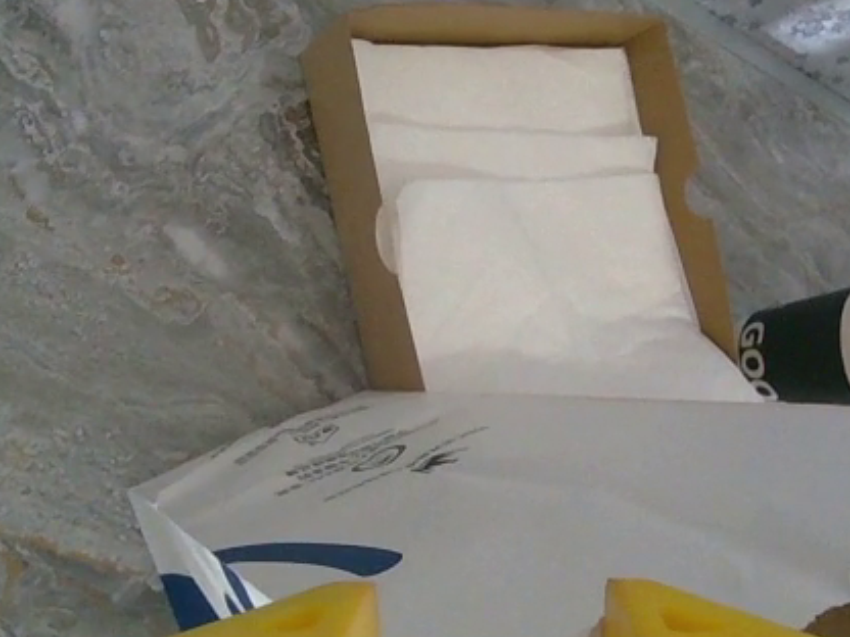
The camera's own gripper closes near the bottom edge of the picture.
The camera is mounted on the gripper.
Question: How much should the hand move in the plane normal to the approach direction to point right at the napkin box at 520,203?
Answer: 1.7cm to the right and 5.5cm down.

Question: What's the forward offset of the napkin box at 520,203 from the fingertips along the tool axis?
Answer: 34.8cm.

